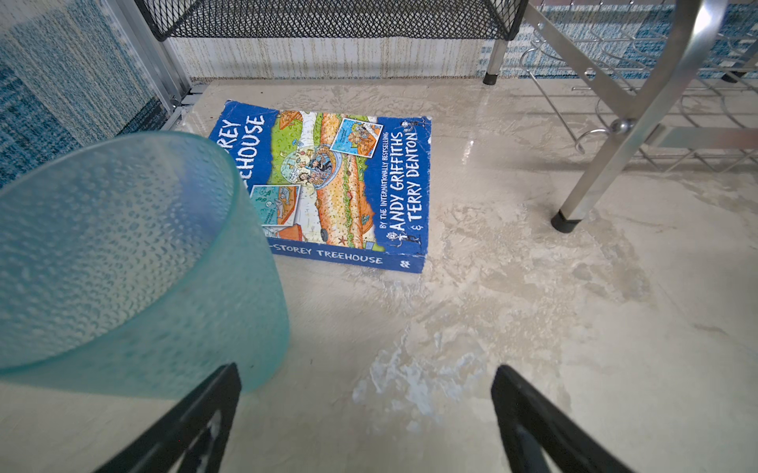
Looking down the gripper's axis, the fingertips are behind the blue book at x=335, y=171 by six inches.
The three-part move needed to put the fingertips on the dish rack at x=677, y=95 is seven inches to the right, three inches up and four inches forward.
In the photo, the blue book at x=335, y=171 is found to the left of the gripper.
